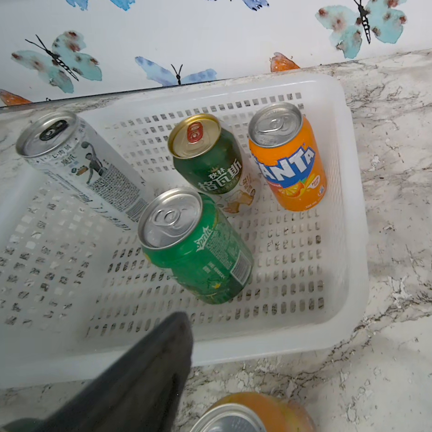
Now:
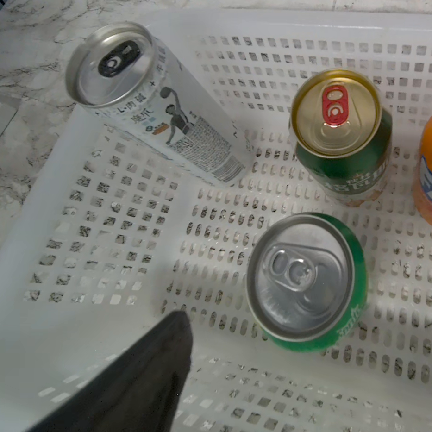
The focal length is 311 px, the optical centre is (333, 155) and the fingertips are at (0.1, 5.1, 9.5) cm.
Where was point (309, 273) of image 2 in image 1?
[176, 215]
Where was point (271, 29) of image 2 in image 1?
[161, 108]
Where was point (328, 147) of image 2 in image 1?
[191, 153]
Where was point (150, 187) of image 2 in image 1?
[76, 235]
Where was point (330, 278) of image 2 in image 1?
[189, 213]
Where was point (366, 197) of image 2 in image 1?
[237, 198]
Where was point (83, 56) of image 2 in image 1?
[29, 133]
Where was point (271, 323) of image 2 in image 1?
[153, 246]
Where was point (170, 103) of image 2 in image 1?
[88, 151]
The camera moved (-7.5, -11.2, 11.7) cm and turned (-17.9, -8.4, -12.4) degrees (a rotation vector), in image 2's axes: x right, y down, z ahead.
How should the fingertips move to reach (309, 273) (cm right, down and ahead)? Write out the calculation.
Match in image 1: (176, 215)
Lens distortion: small
With the camera's turn undone = (176, 215) rotated by (17.9, 8.4, 12.4) degrees = (231, 88)
Disparity in y = 88 − 273 = -185 px
Pixels from centre = 88 − 155 = -67 px
Depth = (focal length × move down − pixels from centre × move ahead) ÷ disparity = (311 × (-11.2) − (-67) × 11.7) ÷ (-185) = (-3483.2 − (-783.9)) ÷ (-185) = -2699.3 ÷ (-185) = 14.6 cm
Right of the camera ≈ -1.1 cm
Down from the camera ≈ 5.2 cm
Offset = (right, down, depth) − fingertips = (-1.1, 5.2, 14.6) − (0.1, 5.1, 9.5) = (-1.2, 0.1, 5.1) cm
Between the fingers? no
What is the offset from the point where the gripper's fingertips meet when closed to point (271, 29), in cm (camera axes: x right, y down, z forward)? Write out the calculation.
Match in image 1: (161, 108)
Lens distortion: small
With the camera's turn undone = (161, 108) rotated by (17.9, 8.4, 12.4) degrees = (225, -27)
Disparity in y = -27 − 29 = -56 px
Pixels from centre = -27 − 155 = -182 px
Depth = (focal length × move down − pixels from centre × move ahead) ÷ disparity = (311 × (-11.2) − (-182) × 11.7) ÷ (-56) = (-3483.2 − (-2129.4)) ÷ (-56) = -1353.8 ÷ (-56) = 24.2 cm
Right of the camera ≈ -4.8 cm
Down from the camera ≈ -9.1 cm
Offset = (right, down, depth) − fingertips = (-4.8, -9.1, 24.2) − (0.1, 5.1, 9.5) = (-4.9, -14.2, 14.7) cm
Between the fingers? no
